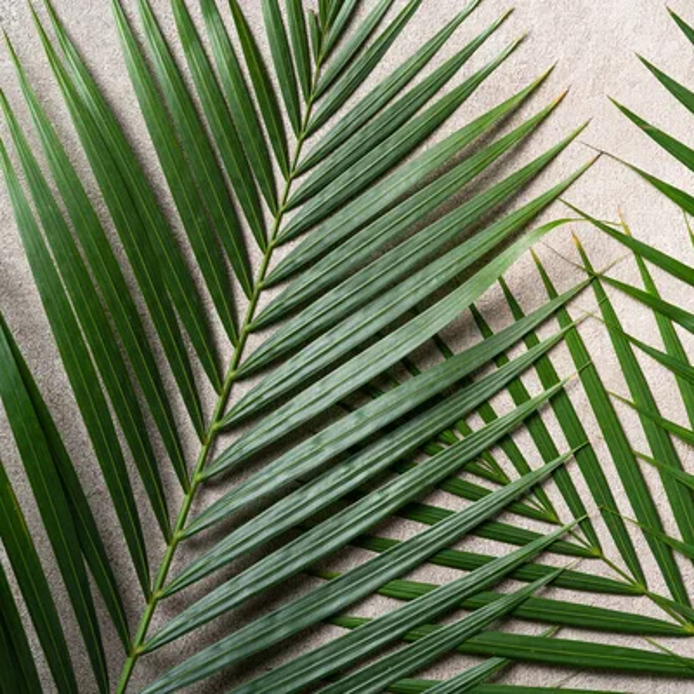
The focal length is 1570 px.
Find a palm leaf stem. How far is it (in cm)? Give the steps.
Location: (221, 408)
Edges: (122, 689), (320, 65)
Size in pixels = sqrt((320 - 122)^2 + (689 - 65)^2) = 655 px
Physical size ≈ 35.6 cm
Distance = focal length * physical size / size in pixels = 1570 * 35.6 / 655 = 85.3 cm
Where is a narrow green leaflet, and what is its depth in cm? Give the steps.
Location: (127, 240)
Edges: (40, 28), (200, 431)
Size in pixels = sqrt((200 - 40)^2 + (431 - 28)^2) = 434 px
Physical size ≈ 23.1 cm
Distance = focal length * physical size / size in pixels = 1570 * 23.1 / 434 = 83.6 cm
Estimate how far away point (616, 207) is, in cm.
87.6
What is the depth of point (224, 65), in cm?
85.6
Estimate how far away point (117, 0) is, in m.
0.869
